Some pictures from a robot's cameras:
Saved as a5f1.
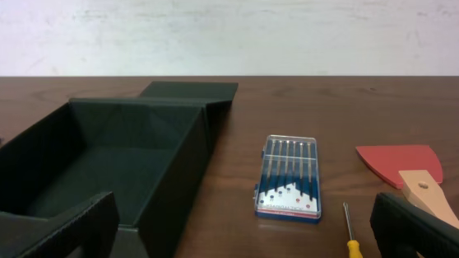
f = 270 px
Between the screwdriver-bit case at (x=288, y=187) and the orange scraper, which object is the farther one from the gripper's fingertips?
the orange scraper
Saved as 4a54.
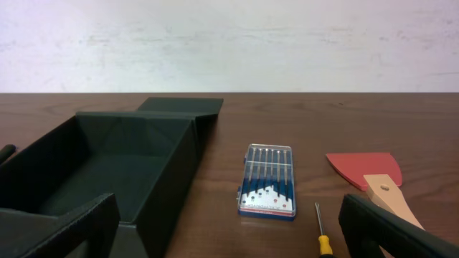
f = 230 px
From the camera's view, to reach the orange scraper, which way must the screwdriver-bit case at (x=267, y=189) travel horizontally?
right
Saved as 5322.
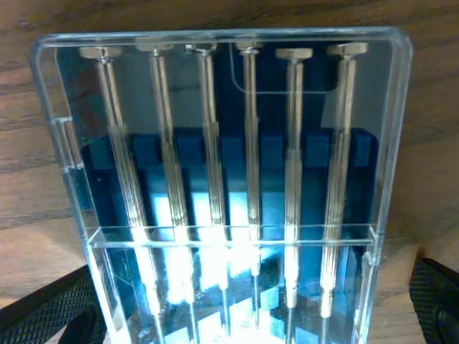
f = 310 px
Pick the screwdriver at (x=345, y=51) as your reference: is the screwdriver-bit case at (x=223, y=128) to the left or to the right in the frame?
left
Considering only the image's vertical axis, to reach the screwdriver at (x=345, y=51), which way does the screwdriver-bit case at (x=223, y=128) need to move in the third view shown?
up
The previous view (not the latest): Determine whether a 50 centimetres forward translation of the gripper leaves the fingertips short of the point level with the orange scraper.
no
